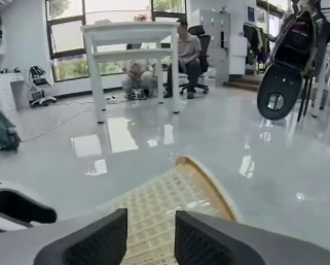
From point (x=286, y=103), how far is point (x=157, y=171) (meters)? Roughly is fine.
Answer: 1.2
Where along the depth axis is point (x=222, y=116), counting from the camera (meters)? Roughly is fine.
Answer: 1.3
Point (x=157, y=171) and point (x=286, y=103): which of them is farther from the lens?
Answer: point (x=286, y=103)
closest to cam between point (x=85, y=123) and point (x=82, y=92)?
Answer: point (x=85, y=123)
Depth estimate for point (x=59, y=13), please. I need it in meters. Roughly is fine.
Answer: 2.8
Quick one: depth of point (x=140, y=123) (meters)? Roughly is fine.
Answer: 1.2
